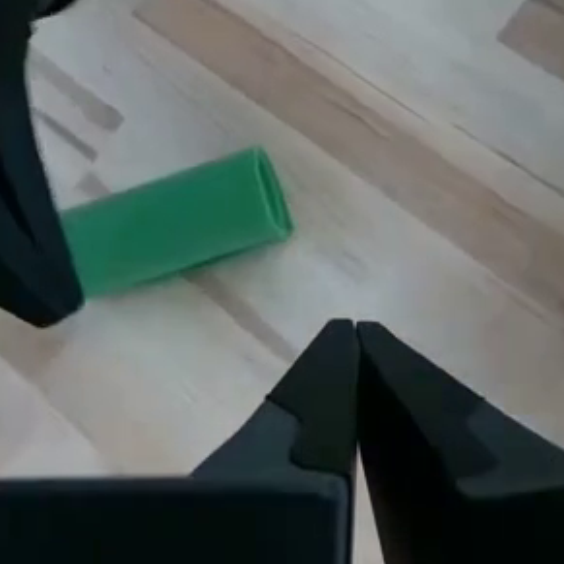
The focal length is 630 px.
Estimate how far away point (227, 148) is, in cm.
30.1
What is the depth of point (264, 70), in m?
0.30
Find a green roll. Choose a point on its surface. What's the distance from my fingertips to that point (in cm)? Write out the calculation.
Where the fingertips would meet: at (359, 347), depth ≈ 10.9 cm
Green roll: at (206, 214), depth ≈ 26.8 cm
Ahead = object depth - fingertip depth = 26.8 - 10.9 = 15.9 cm
Right of the fingertips ≈ -5.0 cm
Down from the fingertips ≈ -3.0 cm
Total distance = √(ahead² + right² + down²) = √(15.9² + (-5.0)² + (-3.0)²) = 16.9 cm
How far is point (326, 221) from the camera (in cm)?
28.7
